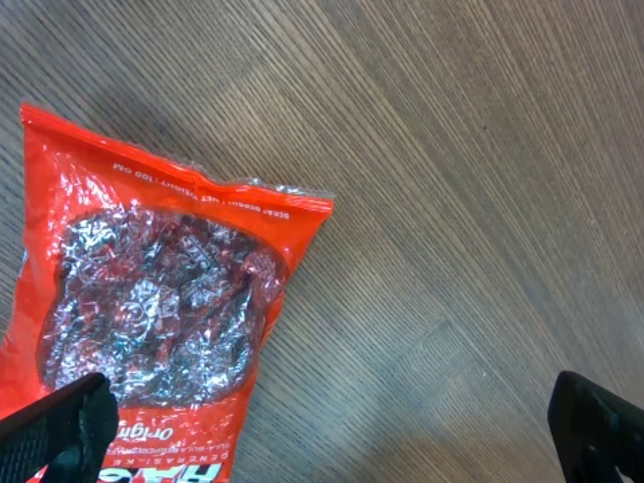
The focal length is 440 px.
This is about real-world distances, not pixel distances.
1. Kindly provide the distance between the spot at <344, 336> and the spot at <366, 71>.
approx. 128mm
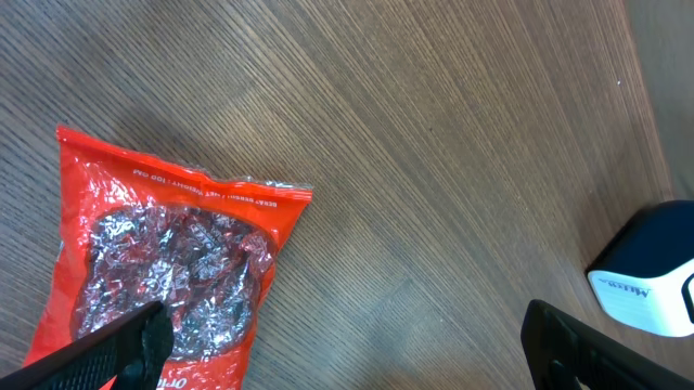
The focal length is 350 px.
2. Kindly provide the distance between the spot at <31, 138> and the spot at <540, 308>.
approx. 206mm
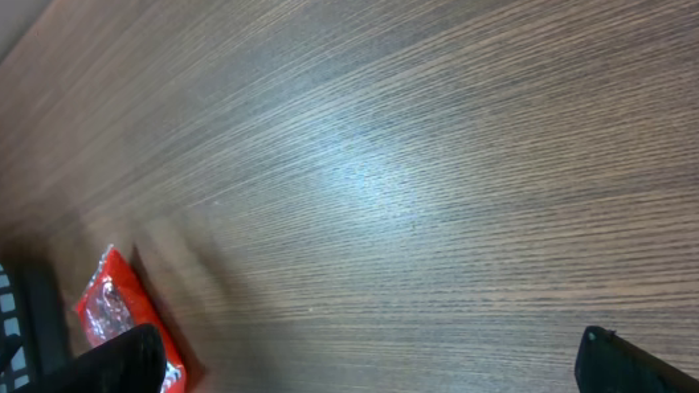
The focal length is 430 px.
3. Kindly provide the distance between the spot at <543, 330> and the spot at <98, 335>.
approx. 425mm
